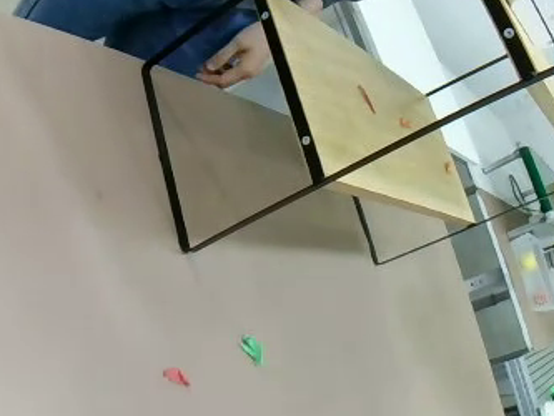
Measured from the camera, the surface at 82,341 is 43.9 cm away.
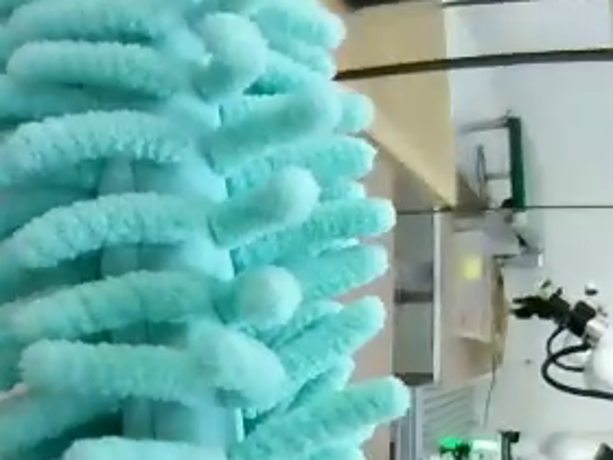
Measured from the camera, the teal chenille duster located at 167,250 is 10.7 cm away.
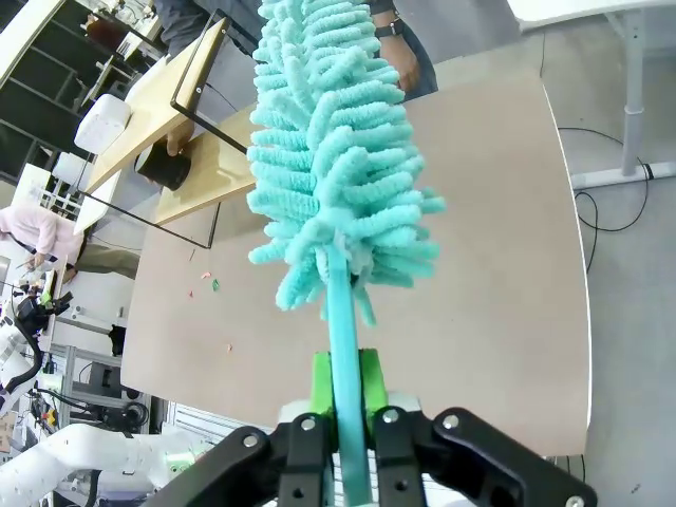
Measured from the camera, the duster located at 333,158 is 14.7 cm away.
